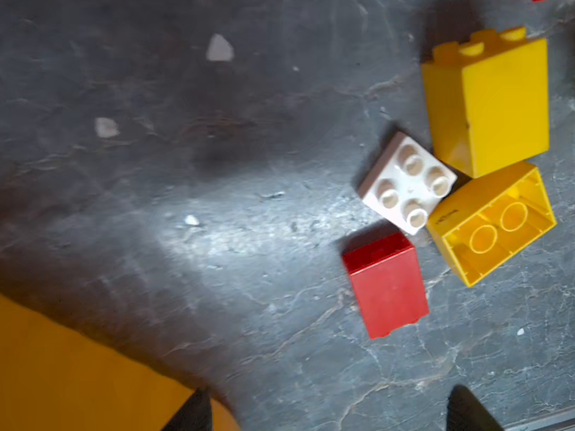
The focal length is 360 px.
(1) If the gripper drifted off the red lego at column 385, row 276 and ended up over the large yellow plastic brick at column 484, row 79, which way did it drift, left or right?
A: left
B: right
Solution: B: right
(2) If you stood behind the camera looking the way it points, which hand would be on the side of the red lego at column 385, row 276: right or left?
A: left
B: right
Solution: B: right
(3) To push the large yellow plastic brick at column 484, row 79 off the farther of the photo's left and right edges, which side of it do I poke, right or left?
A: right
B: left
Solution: A: right
